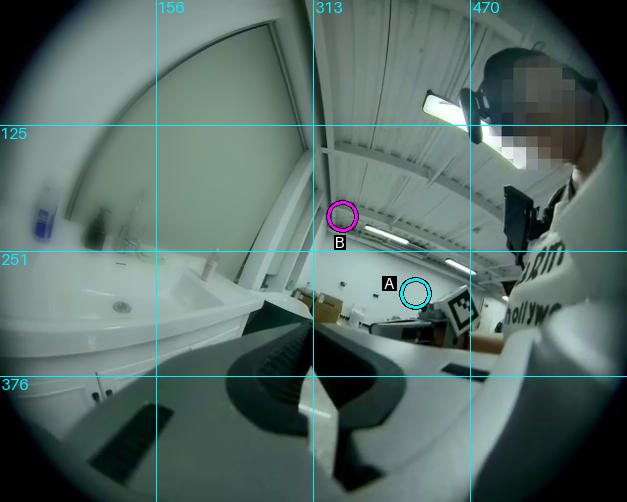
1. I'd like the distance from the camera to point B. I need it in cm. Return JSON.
{"estimate_cm": 379}
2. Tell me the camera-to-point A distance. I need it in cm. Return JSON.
{"estimate_cm": 378}
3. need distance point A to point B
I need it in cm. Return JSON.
{"estimate_cm": 313}
